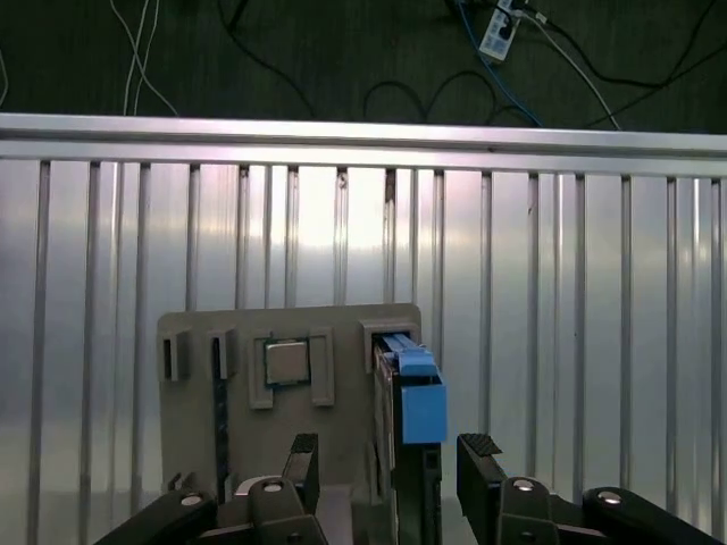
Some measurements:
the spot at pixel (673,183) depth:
38.4 cm
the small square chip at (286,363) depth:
34.6 cm
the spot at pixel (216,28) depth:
120.9 cm
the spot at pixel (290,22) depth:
121.5 cm
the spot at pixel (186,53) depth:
120.6 cm
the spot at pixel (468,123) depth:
123.1 cm
